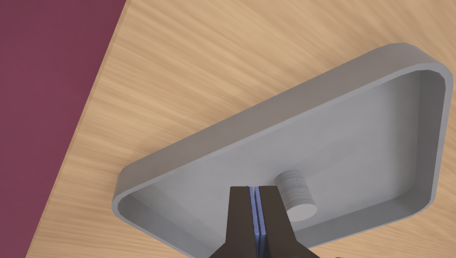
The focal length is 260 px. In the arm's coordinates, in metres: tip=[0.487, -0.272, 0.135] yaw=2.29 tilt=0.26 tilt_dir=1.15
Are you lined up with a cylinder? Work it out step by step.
Cylinder: pixel (296, 195)
Going straight down, the gripper lands at: (232, 107)
Gap right in the image ~ 0.046 m
Gap up in the image ~ -0.070 m
Image right, in the arm's axes = (cos(yaw), sin(yaw)) = (cos(2.29), sin(2.29)) = (-0.659, 0.752)
Image up, in the arm's axes = (-sin(yaw), cos(yaw)) = (-0.752, -0.659)
Move = gap right * image right + gap up * image up = 0.046 * (-0.659, 0.752) + (-0.070) * (-0.752, -0.659) = (0.022, 0.081) m
Goal = tip + move = (0.487, -0.272) + (0.022, 0.081) = (0.509, -0.191) m
Length of the move = sqrt(0.022**2 + 0.081**2) = 0.084 m
Lined up (within 0.02 m)? 0.084 >= 0.02, so no
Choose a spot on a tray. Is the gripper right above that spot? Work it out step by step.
Tray: pixel (333, 148)
Going straight down, the gripper lands at: (232, 107)
Gap right in the image ~ 0.081 m
Gap up in the image ~ -0.047 m
Image right, in the arm's axes = (cos(yaw), sin(yaw)) = (cos(2.29), sin(2.29)) = (-0.659, 0.752)
Image up, in the arm's axes = (-sin(yaw), cos(yaw)) = (-0.752, -0.659)
Move = gap right * image right + gap up * image up = 0.081 * (-0.659, 0.752) + (-0.047) * (-0.752, -0.659) = (-0.018, 0.092) m
Goal = tip + move = (0.487, -0.272) + (-0.018, 0.092) = (0.469, -0.180) m
Length of the move = sqrt((-0.018)**2 + 0.092**2) = 0.094 m
Lined up (within 0.02 m)? 0.094 >= 0.02, so no
